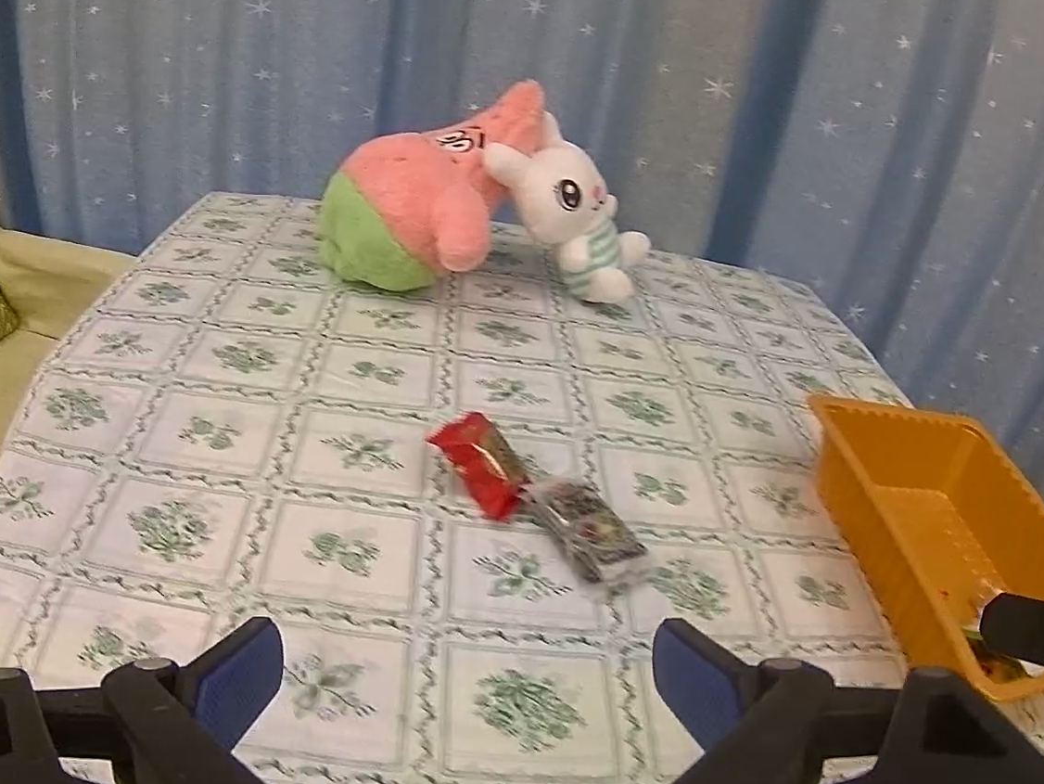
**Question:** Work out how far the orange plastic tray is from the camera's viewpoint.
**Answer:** 46.9 centimeters

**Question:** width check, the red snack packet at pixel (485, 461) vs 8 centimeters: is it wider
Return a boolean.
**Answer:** false

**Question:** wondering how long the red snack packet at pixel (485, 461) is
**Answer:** 6.2 centimeters

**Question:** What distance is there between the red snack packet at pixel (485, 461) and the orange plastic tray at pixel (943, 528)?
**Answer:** 38.7 centimeters

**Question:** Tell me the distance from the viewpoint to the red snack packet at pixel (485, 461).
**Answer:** 40.2 centimeters

